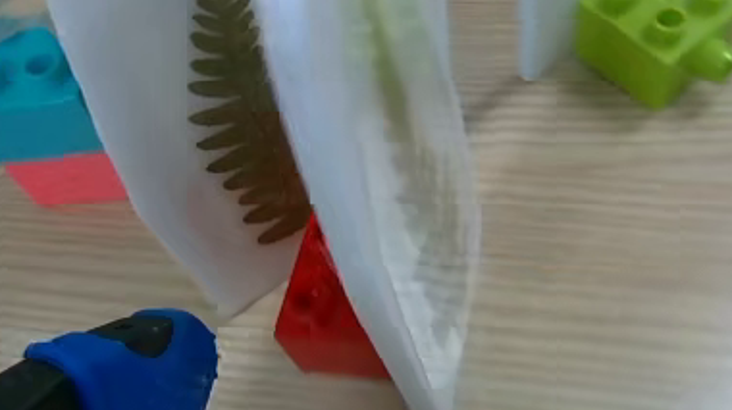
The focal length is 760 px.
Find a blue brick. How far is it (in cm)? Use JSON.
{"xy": [20, 104], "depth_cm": 17.5}
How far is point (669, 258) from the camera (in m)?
0.183
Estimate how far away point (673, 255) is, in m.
0.184
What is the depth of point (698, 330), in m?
0.174
